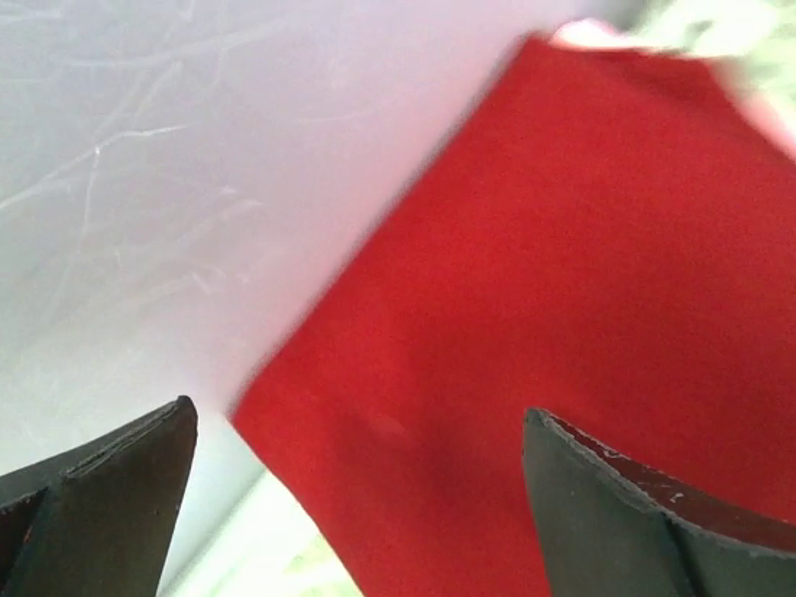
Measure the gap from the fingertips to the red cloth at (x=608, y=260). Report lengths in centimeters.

10.1 cm

